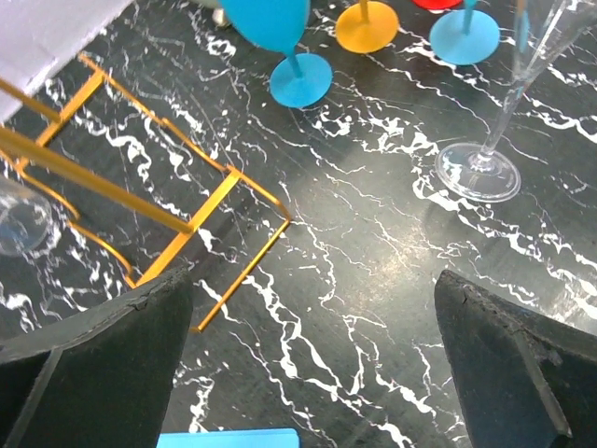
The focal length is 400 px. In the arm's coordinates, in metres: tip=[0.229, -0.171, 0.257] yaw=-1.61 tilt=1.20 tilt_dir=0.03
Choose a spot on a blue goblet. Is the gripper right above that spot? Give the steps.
Blue goblet: pixel (270, 21)
Going straight down, the gripper lands at: (363, 327)
Offset right in the picture ≈ -0.062 m
Offset up in the picture ≈ 0.246 m
Picture right, in the arm's axes = (cos(yaw), sin(yaw)) = (cos(-1.61), sin(-1.61)) = (-0.039, -0.999)
Picture up, in the arm's axes = (-sin(yaw), cos(yaw)) = (0.999, -0.039)
Move = offset right × picture right + offset up × picture up = -0.062 × (-0.039, -0.999) + 0.246 × (0.999, -0.039) = (0.248, 0.052) m
Goal = tip + move = (0.229, -0.171) + (0.248, 0.052) = (0.477, -0.119) m
Distance to move = √(0.248² + 0.052²) = 0.253 m
Lined up (within 0.02 m)? 0.253 ≥ 0.02, so no
